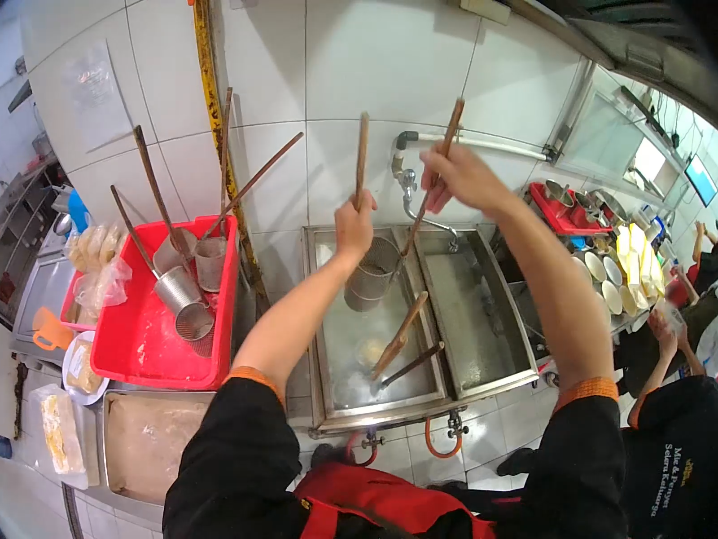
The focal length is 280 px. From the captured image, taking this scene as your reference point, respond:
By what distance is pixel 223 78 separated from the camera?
0.439 metres

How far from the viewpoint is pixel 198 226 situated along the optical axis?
0.643 m

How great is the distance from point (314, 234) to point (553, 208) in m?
0.904

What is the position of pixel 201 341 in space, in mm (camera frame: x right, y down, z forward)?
(-339, 157, 514)

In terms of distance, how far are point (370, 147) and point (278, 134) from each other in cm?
24.3

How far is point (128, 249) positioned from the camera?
55.5cm

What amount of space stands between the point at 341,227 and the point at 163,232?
51.9 centimetres

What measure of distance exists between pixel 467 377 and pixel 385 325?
0.967 feet

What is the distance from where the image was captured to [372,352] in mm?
708

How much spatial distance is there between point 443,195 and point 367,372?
0.489 metres

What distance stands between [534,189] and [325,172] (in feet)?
2.552

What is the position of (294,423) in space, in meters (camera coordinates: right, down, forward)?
(-0.309, 0.774, 1.207)

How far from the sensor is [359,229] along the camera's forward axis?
17.79 inches

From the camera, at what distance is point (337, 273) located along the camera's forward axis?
17.37 inches

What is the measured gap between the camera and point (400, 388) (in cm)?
65.1

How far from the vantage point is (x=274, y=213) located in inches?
32.25

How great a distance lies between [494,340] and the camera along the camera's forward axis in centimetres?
82.7

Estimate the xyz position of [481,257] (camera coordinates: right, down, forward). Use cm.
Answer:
(48.0, -4.5, 100.9)
